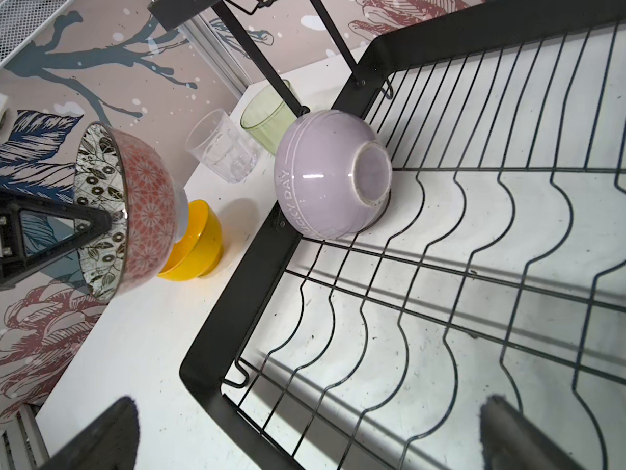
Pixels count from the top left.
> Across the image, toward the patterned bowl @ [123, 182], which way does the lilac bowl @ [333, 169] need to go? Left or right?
Left.
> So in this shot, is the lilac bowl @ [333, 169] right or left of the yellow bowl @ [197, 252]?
Right.
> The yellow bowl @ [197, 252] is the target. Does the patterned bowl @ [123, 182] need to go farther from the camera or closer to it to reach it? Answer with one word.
Farther.
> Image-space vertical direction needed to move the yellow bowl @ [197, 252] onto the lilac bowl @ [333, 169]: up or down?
Up.
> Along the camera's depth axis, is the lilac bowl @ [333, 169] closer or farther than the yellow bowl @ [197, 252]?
Closer.
